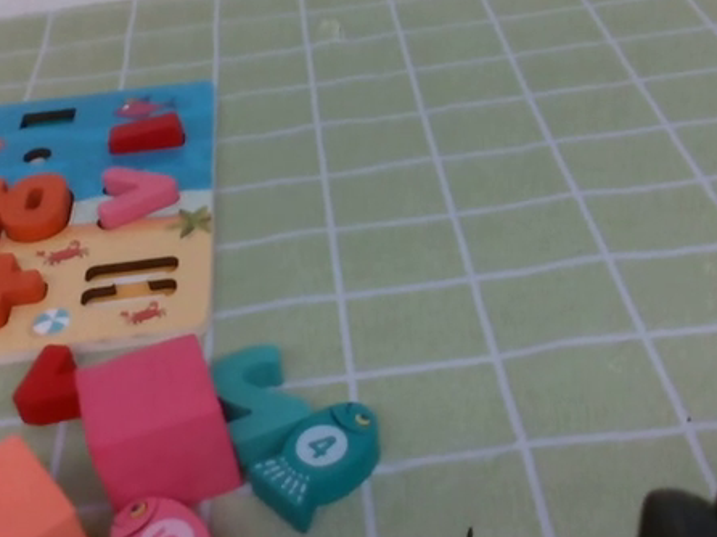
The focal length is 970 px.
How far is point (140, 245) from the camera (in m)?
0.31
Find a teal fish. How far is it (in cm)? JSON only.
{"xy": [328, 455], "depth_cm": 22.5}
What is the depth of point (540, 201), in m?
0.31
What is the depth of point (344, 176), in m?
0.34
